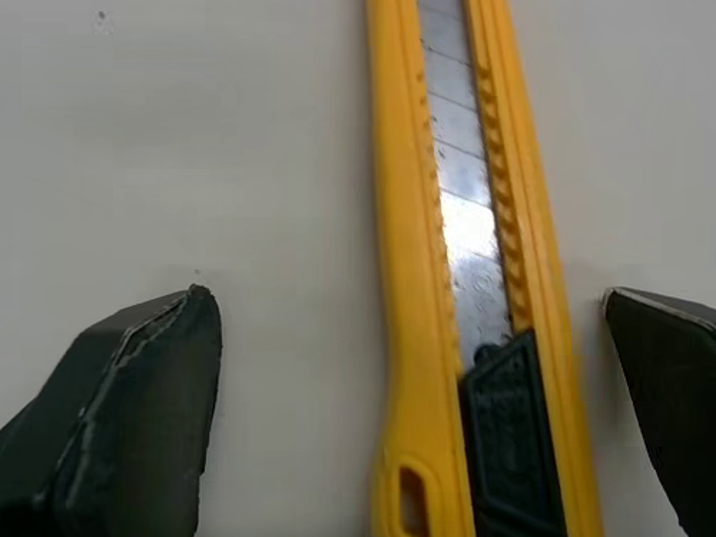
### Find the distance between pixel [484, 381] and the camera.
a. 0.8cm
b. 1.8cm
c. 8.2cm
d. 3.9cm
c

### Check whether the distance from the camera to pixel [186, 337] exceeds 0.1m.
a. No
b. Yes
a

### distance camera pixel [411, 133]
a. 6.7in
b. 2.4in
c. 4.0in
c

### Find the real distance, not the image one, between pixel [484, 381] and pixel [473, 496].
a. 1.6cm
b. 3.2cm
a

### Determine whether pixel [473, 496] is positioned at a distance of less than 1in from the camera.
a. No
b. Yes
a

